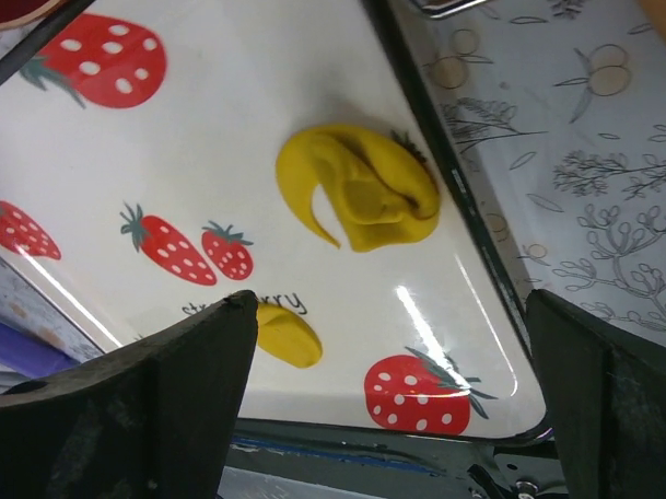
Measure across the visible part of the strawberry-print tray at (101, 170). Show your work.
Actual size ≈ 26.2 cm
Edges: (79, 15), (453, 435)
Size in pixels = √((453 − 79)² + (435 − 15)²) = 562 px
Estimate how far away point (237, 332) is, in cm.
13.1
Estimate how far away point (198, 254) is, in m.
0.266
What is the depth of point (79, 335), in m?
0.429
